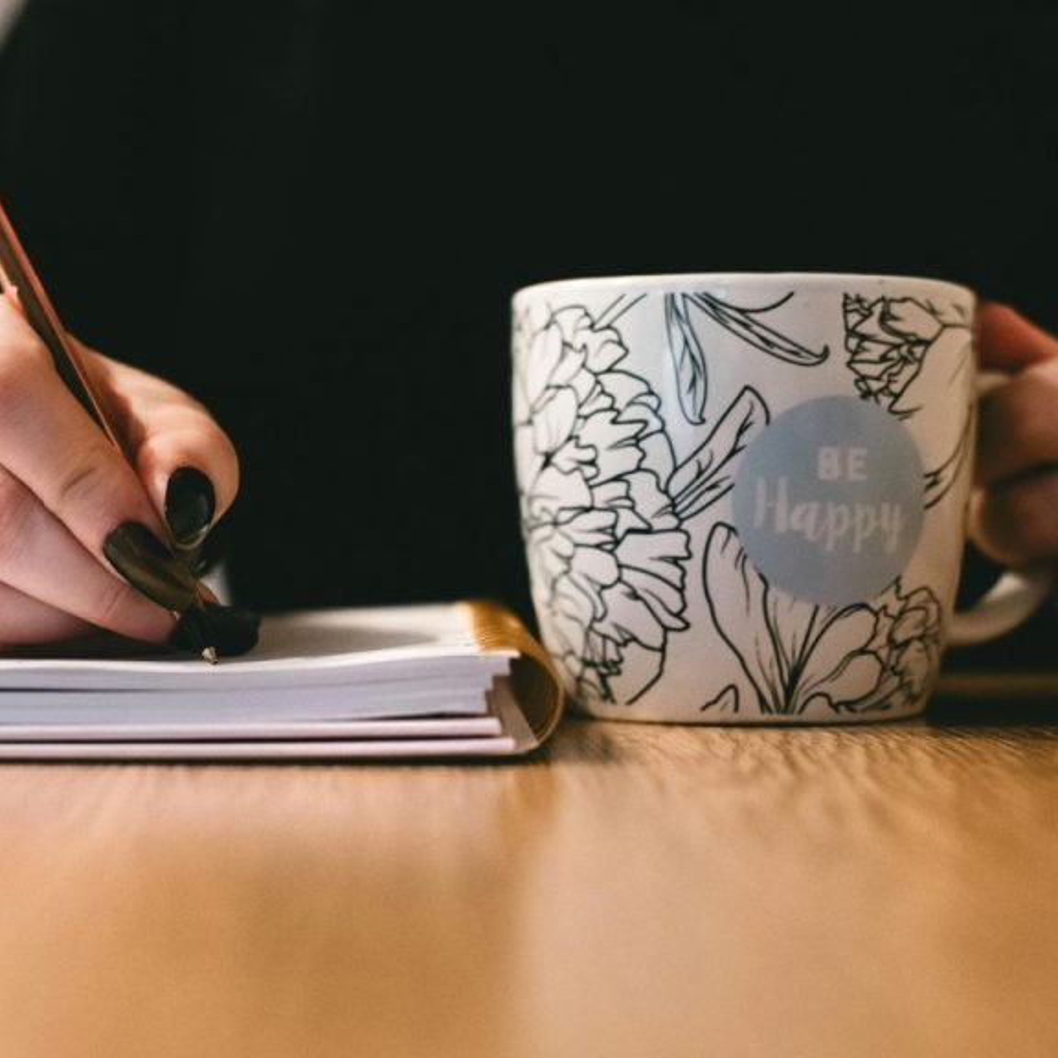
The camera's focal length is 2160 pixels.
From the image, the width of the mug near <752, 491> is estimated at 96 millimeters.
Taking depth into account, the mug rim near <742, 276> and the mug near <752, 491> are 41 millimeters apart.
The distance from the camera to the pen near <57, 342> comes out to 432 millimeters.
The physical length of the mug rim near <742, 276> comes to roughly 88 millimeters.
